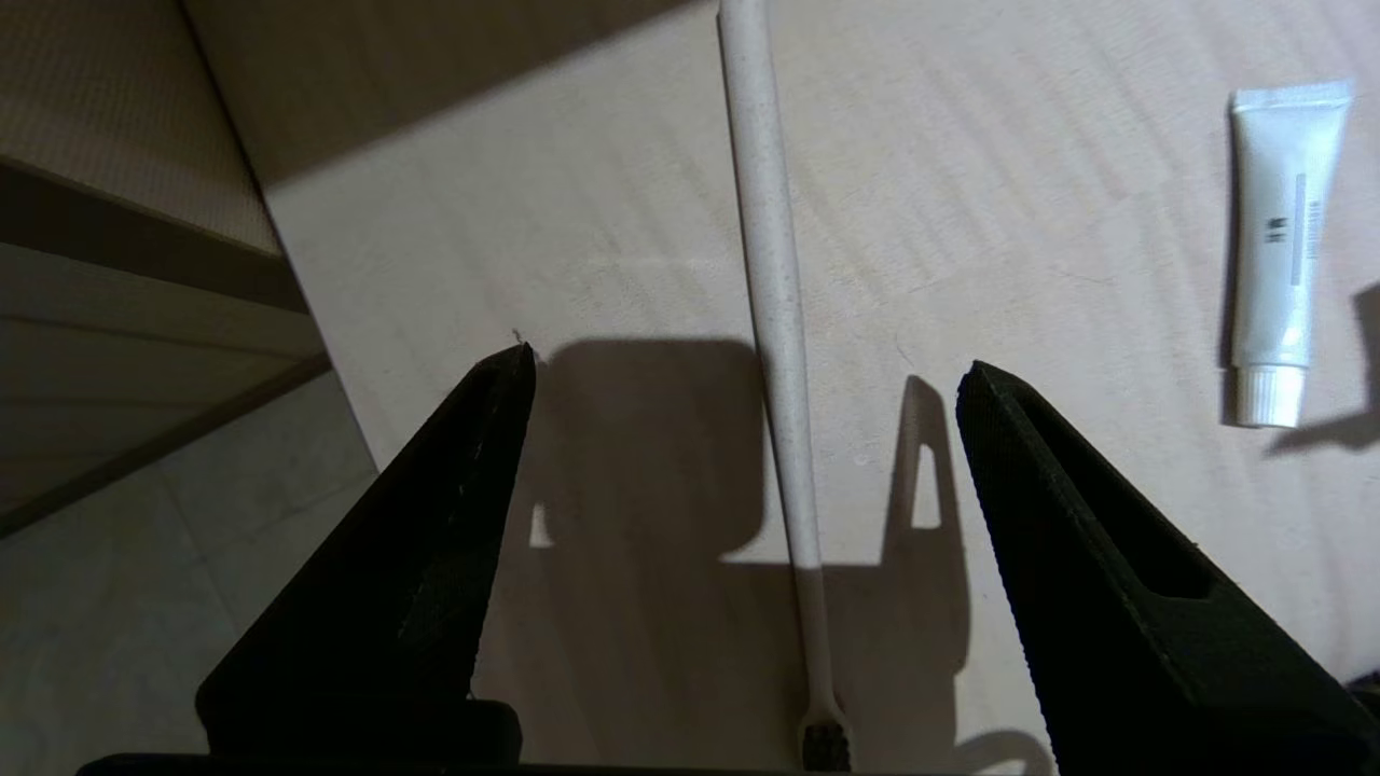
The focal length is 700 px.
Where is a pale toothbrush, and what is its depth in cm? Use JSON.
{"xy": [772, 280], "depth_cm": 15.4}
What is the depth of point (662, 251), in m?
0.154
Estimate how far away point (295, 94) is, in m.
0.148
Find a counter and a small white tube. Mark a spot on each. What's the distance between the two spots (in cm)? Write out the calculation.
Counter: pixel (970, 195), depth: about 15.9 cm
Small white tube: pixel (1282, 249), depth: about 14.9 cm
Difference across the image: about 6.5 cm
Depth difference = 15.9 - 14.9 = 1.0 cm
Total distance = sqrt(difference across the image^2 + depth difference^2) = sqrt(6.5^2 + 1.0^2) = 6.6 cm
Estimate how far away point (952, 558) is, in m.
0.159
